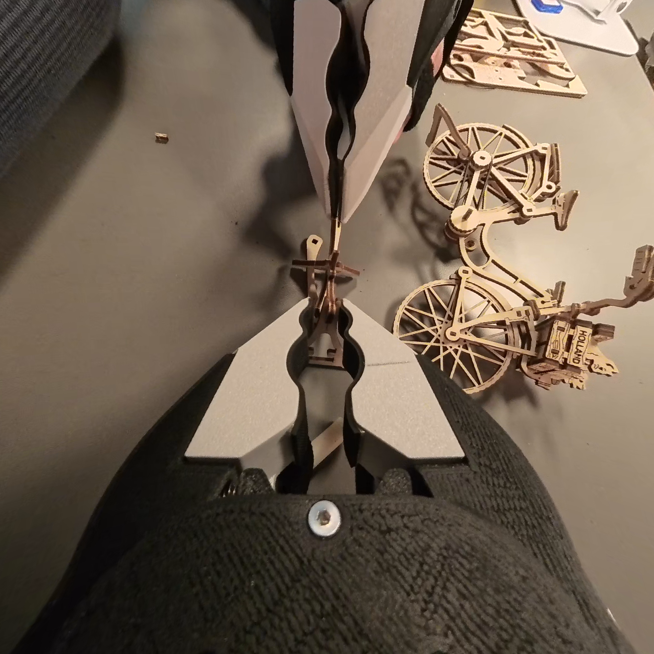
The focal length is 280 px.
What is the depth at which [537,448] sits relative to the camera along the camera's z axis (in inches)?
6.19

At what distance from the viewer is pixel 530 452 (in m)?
0.156

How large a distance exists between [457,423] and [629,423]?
18.9 cm

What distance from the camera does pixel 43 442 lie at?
4.56 inches

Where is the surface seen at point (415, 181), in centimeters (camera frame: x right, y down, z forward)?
(6.5, -10.8, 20.4)

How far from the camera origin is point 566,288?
0.199 meters

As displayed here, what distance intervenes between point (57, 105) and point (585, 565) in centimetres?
36.3

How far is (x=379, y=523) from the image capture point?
0.050 m

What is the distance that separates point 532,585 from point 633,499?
0.193 metres

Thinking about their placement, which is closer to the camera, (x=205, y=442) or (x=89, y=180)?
(x=205, y=442)

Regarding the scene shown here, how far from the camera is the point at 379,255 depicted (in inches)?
7.02

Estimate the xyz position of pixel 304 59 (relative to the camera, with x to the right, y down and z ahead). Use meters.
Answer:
(-0.011, -0.132, 0.136)

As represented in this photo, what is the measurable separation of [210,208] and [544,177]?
201mm

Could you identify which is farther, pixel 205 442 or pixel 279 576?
pixel 205 442

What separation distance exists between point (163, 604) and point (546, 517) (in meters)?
0.068

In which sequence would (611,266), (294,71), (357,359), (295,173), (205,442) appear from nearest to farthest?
(205,442) → (357,359) → (294,71) → (295,173) → (611,266)

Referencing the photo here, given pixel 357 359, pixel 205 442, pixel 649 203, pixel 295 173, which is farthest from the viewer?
pixel 649 203

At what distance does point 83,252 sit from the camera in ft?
0.470

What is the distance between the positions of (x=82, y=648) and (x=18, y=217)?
0.629 feet

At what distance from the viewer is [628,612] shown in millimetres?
139

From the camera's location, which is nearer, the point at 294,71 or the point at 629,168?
the point at 294,71

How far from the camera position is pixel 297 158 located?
0.190 m

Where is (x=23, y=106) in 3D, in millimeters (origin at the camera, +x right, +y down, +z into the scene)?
(-143, -104, 130)
